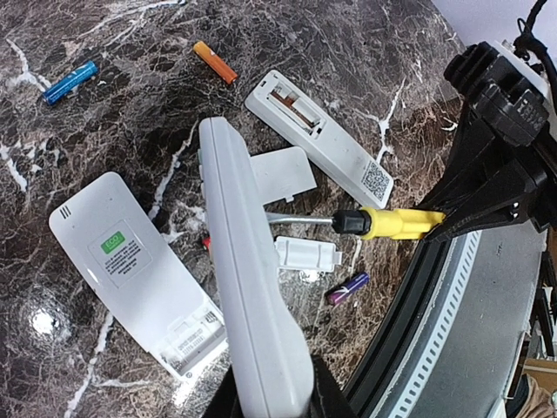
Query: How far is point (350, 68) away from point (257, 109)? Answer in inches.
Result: Just about 5.5 in.
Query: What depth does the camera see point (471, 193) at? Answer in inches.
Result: Roughly 6.4 in.
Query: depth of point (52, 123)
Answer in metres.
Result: 0.160 m, roughly.
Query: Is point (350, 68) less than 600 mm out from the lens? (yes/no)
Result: yes
